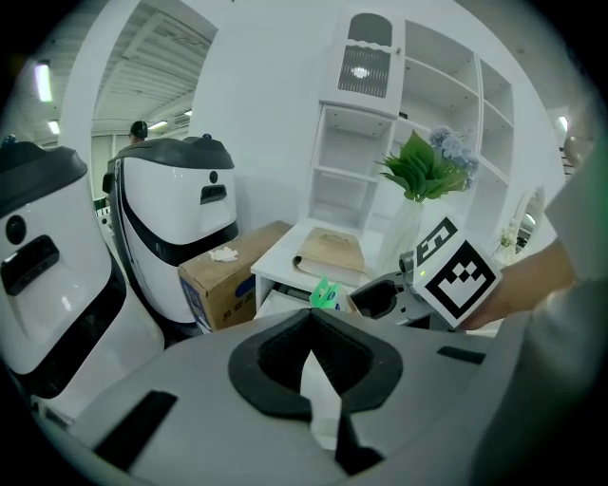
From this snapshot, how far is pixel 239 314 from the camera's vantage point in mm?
476

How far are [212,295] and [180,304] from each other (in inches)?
15.16

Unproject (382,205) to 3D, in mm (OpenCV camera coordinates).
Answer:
(421, -198, 719)

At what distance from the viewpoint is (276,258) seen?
35.6 centimetres

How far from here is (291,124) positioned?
686 mm

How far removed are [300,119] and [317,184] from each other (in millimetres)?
398

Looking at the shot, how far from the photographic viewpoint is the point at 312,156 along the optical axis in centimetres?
51.1

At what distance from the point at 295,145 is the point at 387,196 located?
0.584 metres

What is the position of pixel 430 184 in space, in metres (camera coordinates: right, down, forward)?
(0.234, -0.107, 0.207)

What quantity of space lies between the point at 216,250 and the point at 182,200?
0.725 ft

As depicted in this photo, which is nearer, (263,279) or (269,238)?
(263,279)

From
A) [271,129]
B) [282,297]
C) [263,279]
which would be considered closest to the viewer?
[263,279]

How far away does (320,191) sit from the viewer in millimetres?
791

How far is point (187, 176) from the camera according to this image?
39.5cm

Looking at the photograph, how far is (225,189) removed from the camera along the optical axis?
0.616 metres

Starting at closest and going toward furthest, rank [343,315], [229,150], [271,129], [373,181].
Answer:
[343,315] < [373,181] < [271,129] < [229,150]

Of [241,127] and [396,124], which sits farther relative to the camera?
[241,127]

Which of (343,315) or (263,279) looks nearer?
(343,315)

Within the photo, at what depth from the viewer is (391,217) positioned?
2.398 ft

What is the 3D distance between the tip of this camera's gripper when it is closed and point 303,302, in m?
0.302

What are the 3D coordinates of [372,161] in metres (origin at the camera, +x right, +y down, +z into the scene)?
(0.355, -0.421, 0.659)

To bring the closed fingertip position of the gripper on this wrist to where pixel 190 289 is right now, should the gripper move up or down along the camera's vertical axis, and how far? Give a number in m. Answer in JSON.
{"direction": "down", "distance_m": 0.084}

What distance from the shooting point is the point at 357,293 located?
219mm

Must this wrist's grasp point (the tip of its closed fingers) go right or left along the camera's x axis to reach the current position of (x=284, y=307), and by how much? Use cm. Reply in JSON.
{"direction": "left", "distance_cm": 7.0}

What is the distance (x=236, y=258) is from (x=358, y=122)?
2.376ft

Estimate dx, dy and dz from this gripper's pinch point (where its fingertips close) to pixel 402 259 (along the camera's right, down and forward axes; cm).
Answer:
(11.0, -3.1, 4.5)

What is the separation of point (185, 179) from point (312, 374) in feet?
2.301
